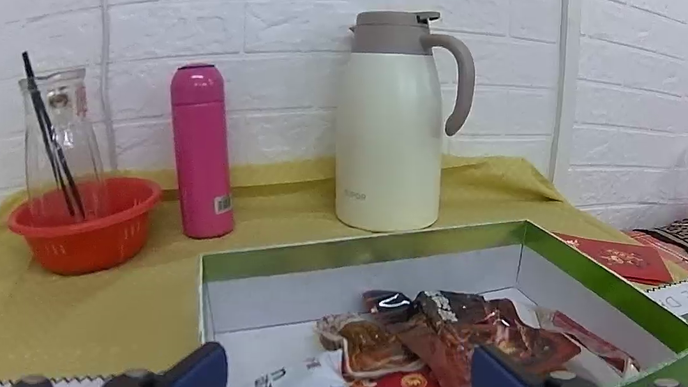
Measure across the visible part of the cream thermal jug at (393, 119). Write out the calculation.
Physical size ≈ 14.8 cm
Edges: (336, 112), (460, 129)
Apparent size = sqrt((460 - 336)^2 + (129 - 112)^2) = 125 px
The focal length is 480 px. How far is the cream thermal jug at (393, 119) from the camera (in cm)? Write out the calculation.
Distance from the camera = focal length * physical size / apparent size = 480 * 14.8 / 125 = 56.8 cm
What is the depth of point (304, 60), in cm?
58.6
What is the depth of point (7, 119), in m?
0.494
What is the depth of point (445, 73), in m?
0.644
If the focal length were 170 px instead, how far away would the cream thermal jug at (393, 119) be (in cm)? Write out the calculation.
Distance from the camera = focal length * physical size / apparent size = 170 * 14.8 / 125 = 20.1 cm
